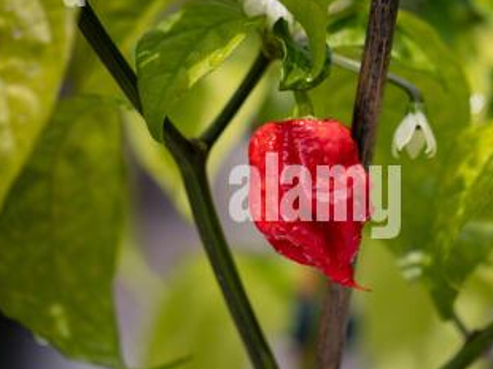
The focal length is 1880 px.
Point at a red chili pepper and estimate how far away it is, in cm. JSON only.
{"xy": [310, 196], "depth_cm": 52.2}
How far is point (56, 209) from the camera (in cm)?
63.9
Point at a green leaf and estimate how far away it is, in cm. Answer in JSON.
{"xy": [64, 234], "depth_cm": 64.2}
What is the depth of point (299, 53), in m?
0.534
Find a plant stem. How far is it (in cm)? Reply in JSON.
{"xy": [207, 228], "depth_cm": 56.5}
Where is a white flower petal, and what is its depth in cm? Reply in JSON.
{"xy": [427, 134], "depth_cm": 54.9}
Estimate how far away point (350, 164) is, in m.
0.518
